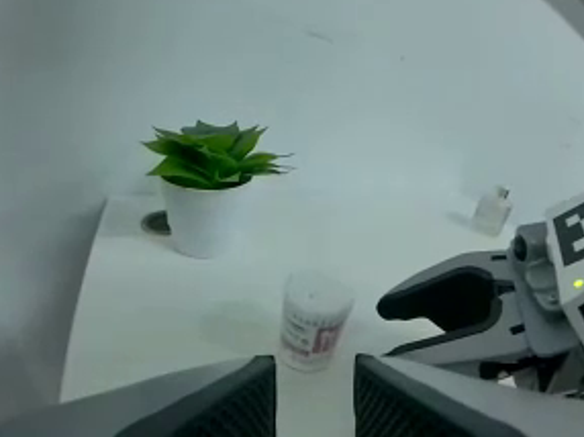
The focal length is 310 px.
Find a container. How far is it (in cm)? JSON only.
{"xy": [317, 321], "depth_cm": 22.3}
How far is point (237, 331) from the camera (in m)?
0.277
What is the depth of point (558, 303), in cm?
14.6
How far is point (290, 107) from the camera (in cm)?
50.2
